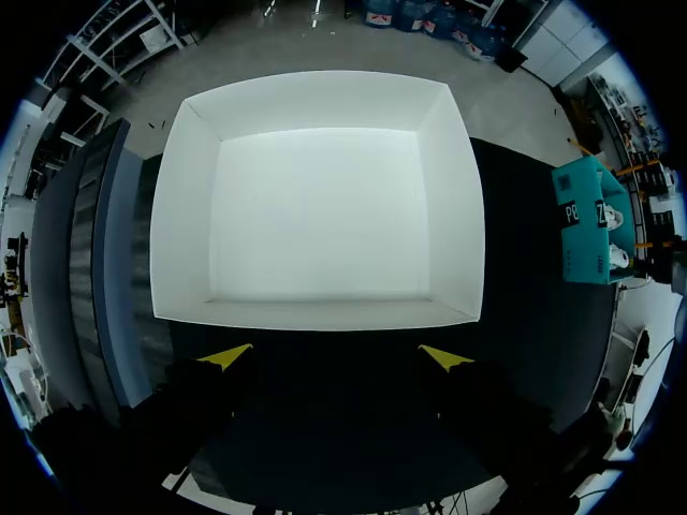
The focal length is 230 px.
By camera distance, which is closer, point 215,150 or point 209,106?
point 209,106

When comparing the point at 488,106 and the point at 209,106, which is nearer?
the point at 209,106

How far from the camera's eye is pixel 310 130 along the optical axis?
1.134ft

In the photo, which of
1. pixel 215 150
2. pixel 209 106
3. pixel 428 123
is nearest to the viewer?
pixel 209 106

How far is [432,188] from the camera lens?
0.322 meters

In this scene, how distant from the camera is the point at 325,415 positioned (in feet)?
1.131

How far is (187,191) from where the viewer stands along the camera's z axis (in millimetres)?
267

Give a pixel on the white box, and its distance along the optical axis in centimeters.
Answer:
(317, 205), 34.6 centimeters

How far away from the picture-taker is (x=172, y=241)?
24.0cm

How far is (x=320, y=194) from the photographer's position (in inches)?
13.61

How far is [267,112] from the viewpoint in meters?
0.288

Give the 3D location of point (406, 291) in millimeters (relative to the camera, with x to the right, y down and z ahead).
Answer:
(105, 44, 347)

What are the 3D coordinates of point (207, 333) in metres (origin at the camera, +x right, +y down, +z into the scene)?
(-0.234, 0.124, 0.340)

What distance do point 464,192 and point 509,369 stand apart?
0.404 m

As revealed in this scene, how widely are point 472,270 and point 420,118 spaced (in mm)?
264

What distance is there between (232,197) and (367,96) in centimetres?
27.1

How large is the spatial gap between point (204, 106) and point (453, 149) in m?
0.364

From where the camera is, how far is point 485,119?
340 mm
